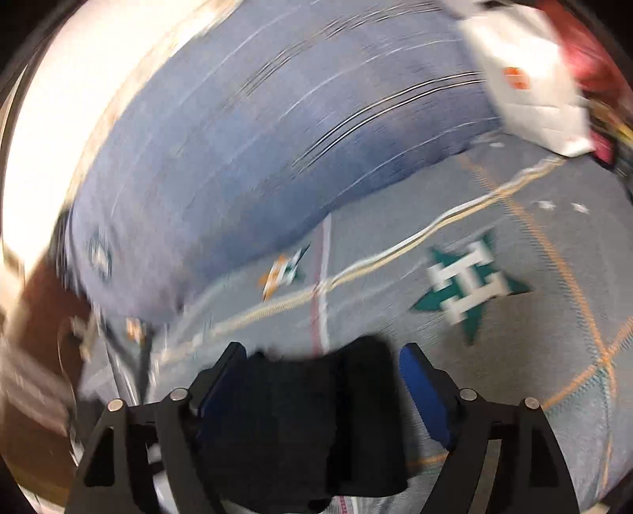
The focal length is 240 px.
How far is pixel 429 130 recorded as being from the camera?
0.975 ft

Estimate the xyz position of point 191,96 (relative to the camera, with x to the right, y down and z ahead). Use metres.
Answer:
(-0.217, -0.305, 0.283)

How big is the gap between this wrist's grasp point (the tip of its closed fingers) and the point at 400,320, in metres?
0.101

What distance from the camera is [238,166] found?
1.132ft

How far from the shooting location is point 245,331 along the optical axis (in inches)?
12.58

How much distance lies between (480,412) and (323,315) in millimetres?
204

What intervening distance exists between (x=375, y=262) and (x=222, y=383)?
209 mm

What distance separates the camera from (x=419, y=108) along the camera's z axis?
27.7 cm

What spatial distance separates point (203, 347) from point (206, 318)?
0.068 m

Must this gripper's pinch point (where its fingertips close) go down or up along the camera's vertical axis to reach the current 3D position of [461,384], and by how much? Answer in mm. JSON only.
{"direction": "down", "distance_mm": 42}

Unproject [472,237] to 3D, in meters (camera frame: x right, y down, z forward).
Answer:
(0.148, -0.039, 0.200)

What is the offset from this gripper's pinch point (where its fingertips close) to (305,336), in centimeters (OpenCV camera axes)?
(-1.7, 2.6, 12.4)

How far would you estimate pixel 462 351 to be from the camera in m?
0.157

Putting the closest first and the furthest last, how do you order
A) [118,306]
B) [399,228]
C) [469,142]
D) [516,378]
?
[516,378] < [399,228] < [469,142] < [118,306]

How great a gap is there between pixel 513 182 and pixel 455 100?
7.00 inches

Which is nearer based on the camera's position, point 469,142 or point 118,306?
point 469,142

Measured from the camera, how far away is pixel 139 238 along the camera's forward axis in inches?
16.36

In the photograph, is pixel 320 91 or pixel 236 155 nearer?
pixel 320 91

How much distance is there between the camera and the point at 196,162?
1.121ft

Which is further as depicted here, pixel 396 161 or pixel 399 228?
pixel 396 161

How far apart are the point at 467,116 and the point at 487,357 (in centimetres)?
36.4

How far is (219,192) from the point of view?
0.368 meters

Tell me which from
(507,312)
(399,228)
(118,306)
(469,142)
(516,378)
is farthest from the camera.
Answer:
(118,306)

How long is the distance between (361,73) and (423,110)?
108 millimetres

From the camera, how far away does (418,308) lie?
0.198 metres

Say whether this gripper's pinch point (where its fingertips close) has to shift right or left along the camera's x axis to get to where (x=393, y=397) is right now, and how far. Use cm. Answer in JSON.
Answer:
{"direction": "right", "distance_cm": 5.6}

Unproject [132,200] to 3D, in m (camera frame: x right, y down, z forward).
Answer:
(-0.388, -0.158, 0.374)
